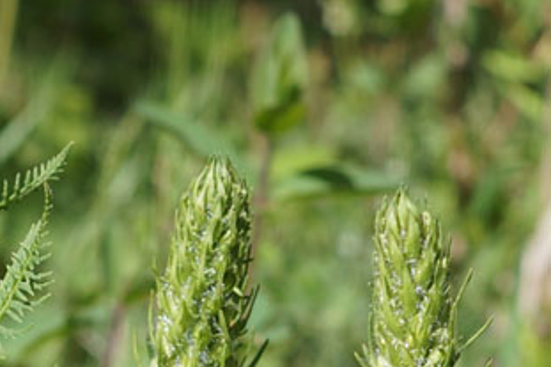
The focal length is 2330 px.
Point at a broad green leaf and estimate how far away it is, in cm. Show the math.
Pixel: (280, 77)
Endpoints: (271, 133), (291, 13)
Apparent size = sqrt((291 - 271)**2 + (133 - 13)**2) = 122 px
True size ~ 4.4 cm
Distance from the camera = focal length * true size / apparent size = 2330 * 4.4 / 122 = 84.0 cm
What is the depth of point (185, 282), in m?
0.50
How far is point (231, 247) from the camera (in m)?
0.50
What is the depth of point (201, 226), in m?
0.50
